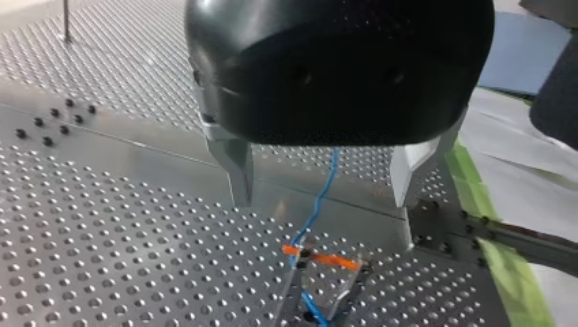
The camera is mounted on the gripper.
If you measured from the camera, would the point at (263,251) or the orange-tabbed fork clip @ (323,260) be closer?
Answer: The orange-tabbed fork clip @ (323,260)
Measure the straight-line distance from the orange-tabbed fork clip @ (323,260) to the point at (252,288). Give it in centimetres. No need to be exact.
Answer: 20 centimetres
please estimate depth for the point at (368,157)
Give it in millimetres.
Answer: 612 millimetres
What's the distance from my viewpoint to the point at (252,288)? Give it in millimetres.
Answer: 361 millimetres
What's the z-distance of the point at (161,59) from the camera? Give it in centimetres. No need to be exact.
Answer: 72 centimetres
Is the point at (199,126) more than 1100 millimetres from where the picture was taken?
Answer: Nope
